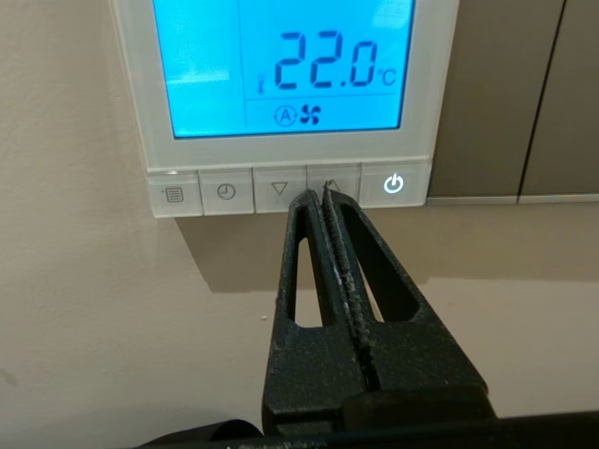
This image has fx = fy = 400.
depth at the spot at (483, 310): 6.7 in.
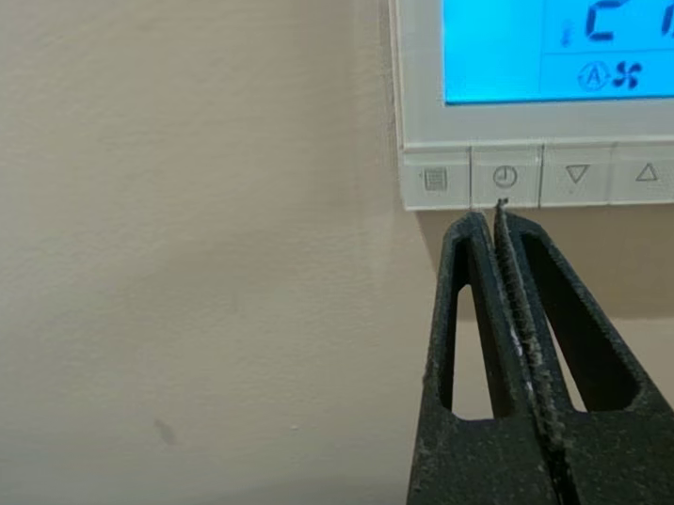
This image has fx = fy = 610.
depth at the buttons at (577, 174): 5.1 in.
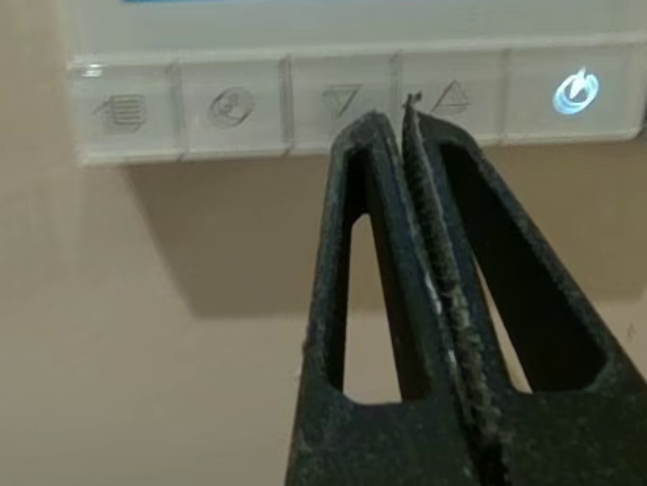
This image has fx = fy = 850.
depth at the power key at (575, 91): 4.7 in.
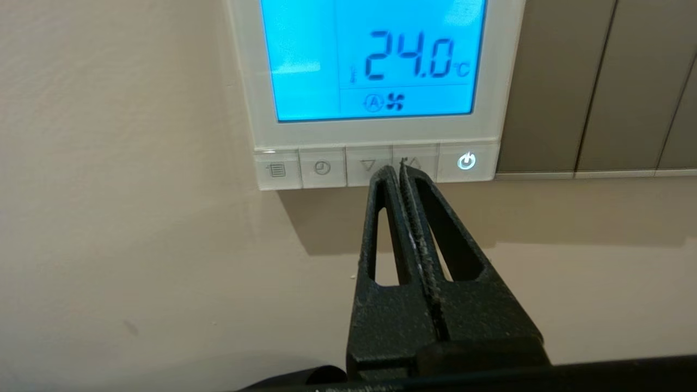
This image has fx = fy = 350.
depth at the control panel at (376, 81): 4.2 in.
